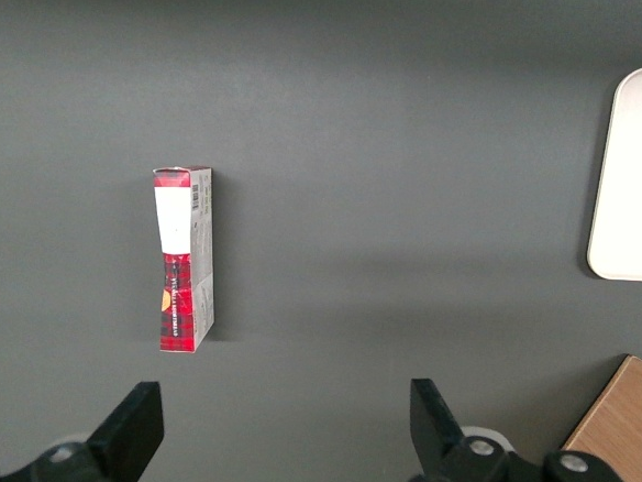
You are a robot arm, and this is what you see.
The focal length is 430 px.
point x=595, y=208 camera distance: 54 cm
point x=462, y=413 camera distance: 62 cm
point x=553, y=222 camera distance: 55 cm
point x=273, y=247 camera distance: 54 cm
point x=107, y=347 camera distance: 56 cm
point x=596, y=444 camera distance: 57 cm
